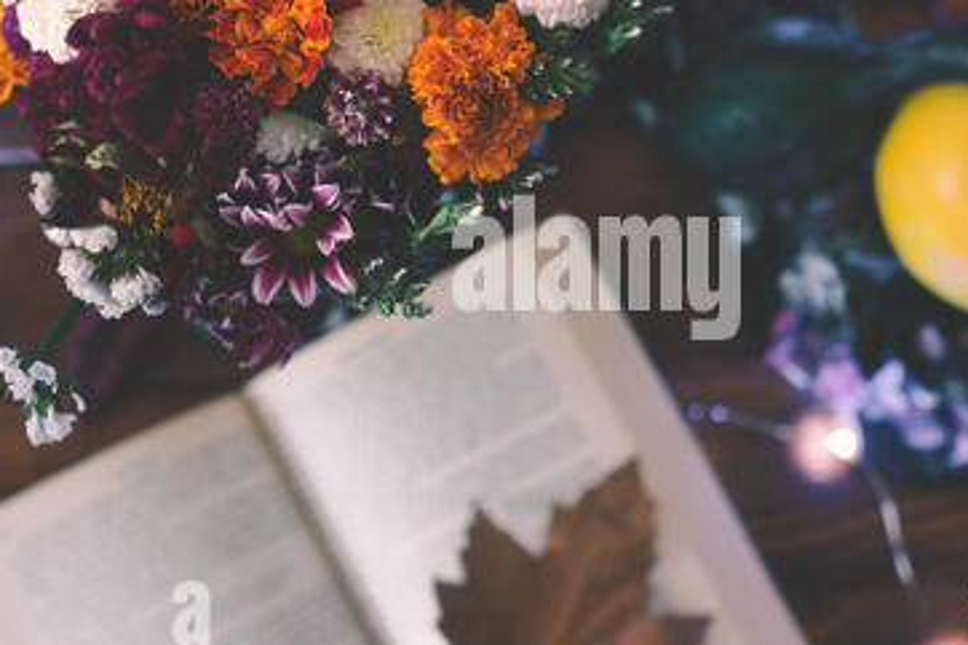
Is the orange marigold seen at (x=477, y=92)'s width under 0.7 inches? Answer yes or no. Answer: no
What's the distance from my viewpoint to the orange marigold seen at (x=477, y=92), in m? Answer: 0.372 metres
